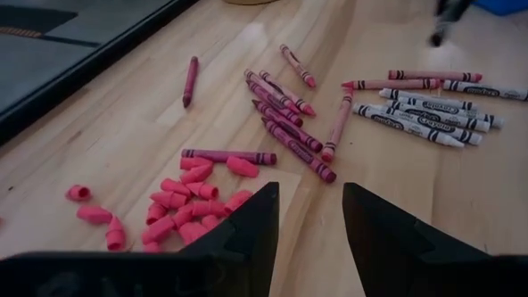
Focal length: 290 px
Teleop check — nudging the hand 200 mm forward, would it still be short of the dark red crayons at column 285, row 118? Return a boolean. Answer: False
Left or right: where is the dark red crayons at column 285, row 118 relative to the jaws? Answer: Left
